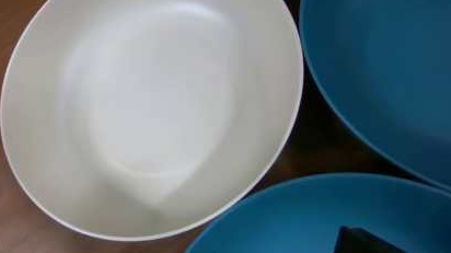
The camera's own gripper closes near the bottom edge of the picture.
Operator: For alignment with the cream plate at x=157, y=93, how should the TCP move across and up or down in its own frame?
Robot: In the end effector's frame, pointing the fingers straight at the cream plate at x=157, y=93 calls for a shift of 0.6in left and 1.1in down.
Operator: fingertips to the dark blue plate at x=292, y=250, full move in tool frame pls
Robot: To bring the fingertips to the dark blue plate at x=292, y=250, the gripper must move 2.7in right, 3.4in down and 3.3in forward.
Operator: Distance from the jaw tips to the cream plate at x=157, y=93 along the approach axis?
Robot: The axial distance from the jaws to the cream plate at x=157, y=93 is 7.1in.
